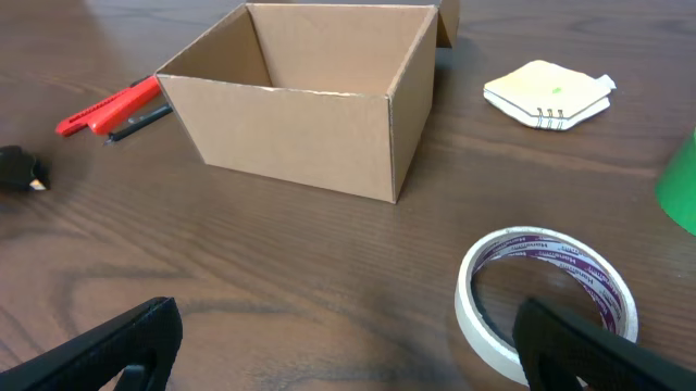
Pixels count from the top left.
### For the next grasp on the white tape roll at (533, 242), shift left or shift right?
Confirmed: right.

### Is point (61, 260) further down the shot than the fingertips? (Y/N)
N.

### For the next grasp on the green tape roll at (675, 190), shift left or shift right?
Confirmed: right.

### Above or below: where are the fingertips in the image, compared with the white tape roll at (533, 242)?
In the image, the fingertips are below the white tape roll at (533, 242).

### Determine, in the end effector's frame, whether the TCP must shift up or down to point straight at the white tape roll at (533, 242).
To aim directly at the white tape roll at (533, 242), the end effector must shift, in its own frame, down.

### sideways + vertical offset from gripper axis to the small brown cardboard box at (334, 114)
It's 0.8 centimetres left and 2.3 centimetres up in the gripper's frame.

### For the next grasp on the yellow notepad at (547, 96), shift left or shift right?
Confirmed: right.

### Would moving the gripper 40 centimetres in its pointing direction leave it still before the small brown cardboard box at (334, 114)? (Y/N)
N

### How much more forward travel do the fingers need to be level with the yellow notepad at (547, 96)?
25.8 centimetres in the pointing direction.

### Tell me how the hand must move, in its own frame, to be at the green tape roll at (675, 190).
Using the gripper's own axes, the move from the fingertips to the green tape roll at (675, 190) is 22.3 centimetres right, 2.5 centimetres down and 14.6 centimetres forward.

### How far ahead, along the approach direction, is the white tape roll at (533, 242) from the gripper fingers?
12.1 centimetres more.

